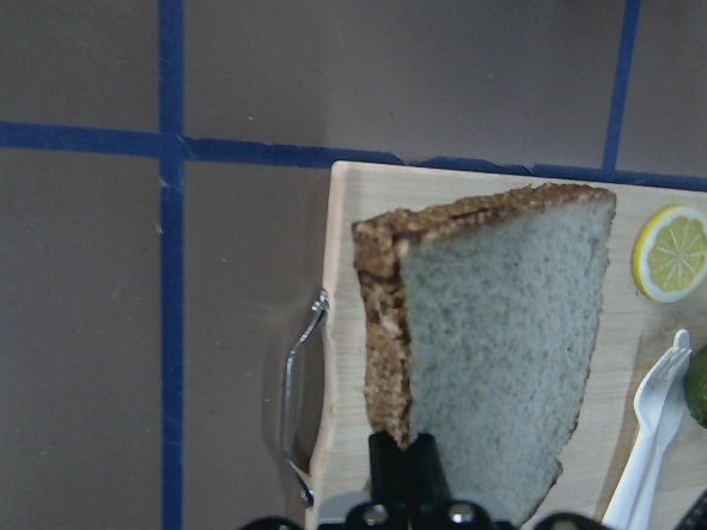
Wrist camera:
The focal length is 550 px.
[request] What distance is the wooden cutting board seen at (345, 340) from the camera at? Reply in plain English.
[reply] It's 26.7 cm away.
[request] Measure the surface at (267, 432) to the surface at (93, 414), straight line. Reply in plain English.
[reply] The distance is about 8.1 cm.
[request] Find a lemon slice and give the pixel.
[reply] (671, 253)
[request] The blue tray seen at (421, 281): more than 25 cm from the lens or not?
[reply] I'd need a view that shows the blue tray, and this one doesn't.
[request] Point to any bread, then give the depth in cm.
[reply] (501, 328), 16.0 cm
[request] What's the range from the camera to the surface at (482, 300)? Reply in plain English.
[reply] 15.3 cm or so.
